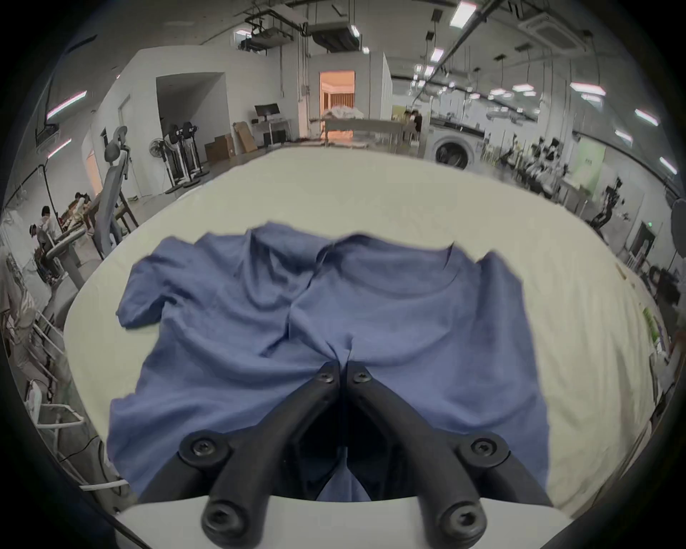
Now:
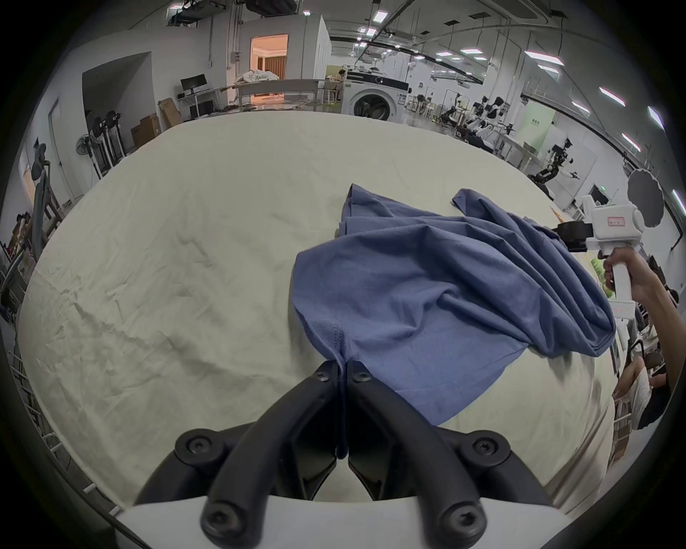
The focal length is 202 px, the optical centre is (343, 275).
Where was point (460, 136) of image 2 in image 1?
[521, 181]
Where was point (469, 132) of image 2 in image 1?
[529, 176]
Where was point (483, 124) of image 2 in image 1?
[543, 168]
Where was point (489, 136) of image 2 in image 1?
[547, 180]
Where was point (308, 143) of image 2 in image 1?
[428, 201]
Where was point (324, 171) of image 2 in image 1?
[459, 237]
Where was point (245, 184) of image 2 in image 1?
[398, 241]
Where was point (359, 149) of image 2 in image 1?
[473, 214]
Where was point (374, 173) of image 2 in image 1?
[495, 244]
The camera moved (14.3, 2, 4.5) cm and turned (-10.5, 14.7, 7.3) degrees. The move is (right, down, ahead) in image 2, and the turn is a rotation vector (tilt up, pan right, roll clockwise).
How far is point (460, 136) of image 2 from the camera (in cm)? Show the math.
Match in image 1: (521, 181)
Lens distortion: too large to triangulate
Depth by eye ≈ 403.0 cm
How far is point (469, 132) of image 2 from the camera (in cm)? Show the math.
Match in image 1: (529, 176)
Lens distortion: too large to triangulate
Depth by eye ≈ 349.3 cm
